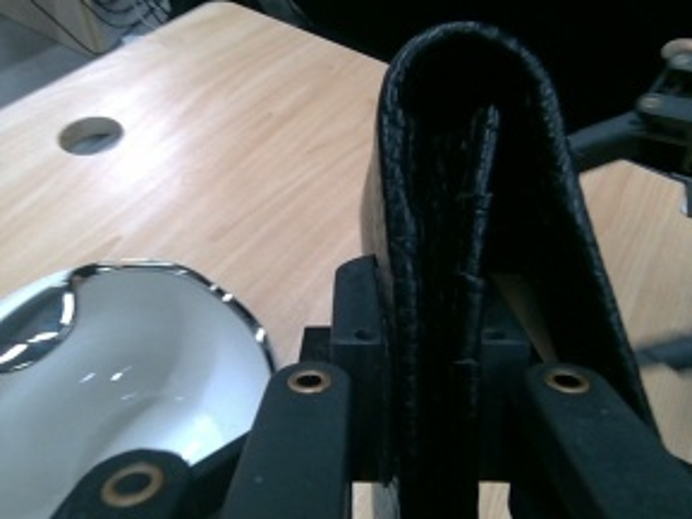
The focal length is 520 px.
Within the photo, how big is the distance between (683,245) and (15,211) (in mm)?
494

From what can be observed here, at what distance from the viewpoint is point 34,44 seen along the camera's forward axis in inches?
59.17

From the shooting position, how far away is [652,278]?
1.211 ft

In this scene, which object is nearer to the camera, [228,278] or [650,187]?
[228,278]

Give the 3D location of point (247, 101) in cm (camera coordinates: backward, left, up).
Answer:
(-46.9, 8.8, 14.1)

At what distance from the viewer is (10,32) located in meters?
1.53

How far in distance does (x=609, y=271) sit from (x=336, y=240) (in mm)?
198

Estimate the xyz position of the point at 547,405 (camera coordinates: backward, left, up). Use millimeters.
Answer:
(-66, -26, -19)

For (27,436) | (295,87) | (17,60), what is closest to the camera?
(27,436)

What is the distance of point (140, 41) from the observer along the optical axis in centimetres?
51.6

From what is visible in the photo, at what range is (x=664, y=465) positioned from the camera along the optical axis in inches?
2.16

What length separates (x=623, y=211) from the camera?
16.15 inches

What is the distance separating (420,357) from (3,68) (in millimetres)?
1724

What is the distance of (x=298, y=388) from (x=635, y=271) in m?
0.37

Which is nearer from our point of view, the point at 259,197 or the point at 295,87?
the point at 259,197

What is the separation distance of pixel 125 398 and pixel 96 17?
1539 millimetres

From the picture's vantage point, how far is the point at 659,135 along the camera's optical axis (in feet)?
0.68

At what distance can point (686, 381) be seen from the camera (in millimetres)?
317

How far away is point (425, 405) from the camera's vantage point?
0.255 ft

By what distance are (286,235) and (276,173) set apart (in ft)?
0.21

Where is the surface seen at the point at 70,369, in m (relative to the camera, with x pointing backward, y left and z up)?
(-0.226, 0.120, -0.048)

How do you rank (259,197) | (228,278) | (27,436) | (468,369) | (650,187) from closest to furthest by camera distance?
1. (468,369)
2. (27,436)
3. (228,278)
4. (259,197)
5. (650,187)

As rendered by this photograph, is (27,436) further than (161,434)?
No
